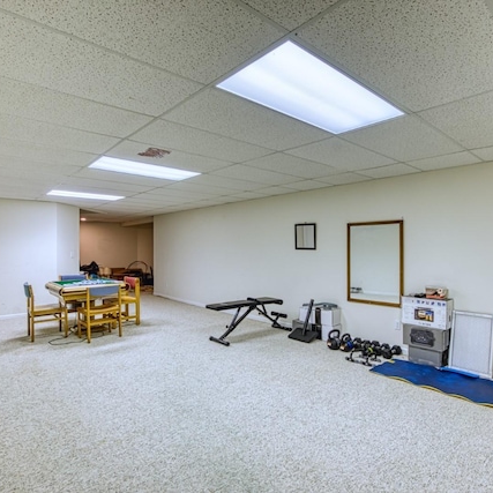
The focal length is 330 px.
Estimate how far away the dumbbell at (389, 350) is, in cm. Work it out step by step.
Endpoints: (378, 349), (402, 353)
Actual size ~ 29.4 cm
Size in pixels = sqrt((402 - 378)**2 + (353 - 349)**2) = 24 px
Distance = focal length * actual size / size in pixels = 330 * 29.4 / 24 = 404.2 cm
